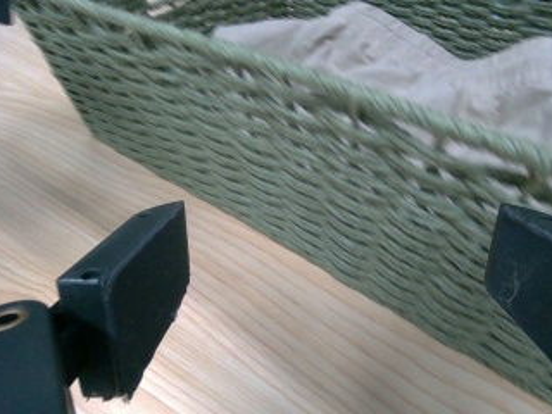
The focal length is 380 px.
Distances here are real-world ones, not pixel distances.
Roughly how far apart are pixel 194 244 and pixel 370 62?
0.18 m

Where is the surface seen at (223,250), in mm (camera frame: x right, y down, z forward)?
(-31, 26, 225)

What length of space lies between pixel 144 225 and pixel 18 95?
0.38m

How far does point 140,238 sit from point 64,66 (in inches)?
9.15

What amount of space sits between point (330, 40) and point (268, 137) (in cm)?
16.7

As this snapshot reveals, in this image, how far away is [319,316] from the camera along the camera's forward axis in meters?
0.19

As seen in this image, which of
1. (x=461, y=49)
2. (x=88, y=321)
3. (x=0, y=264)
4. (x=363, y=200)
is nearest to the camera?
(x=88, y=321)

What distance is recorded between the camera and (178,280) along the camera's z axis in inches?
3.47

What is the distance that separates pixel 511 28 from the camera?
0.29 metres

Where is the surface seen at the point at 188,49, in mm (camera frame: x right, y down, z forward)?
(-35, -64, 154)

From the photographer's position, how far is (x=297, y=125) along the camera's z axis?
141 mm

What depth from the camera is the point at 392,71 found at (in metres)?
0.27

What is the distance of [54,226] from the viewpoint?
0.25 metres

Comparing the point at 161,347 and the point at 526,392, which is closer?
the point at 526,392

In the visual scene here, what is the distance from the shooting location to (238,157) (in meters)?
0.19

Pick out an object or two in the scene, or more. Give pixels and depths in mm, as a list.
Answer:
- basket wall [323, 173]: 150 mm
- cloth [468, 69]: 267 mm

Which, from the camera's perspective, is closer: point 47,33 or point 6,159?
point 47,33

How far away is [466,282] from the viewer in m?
0.14
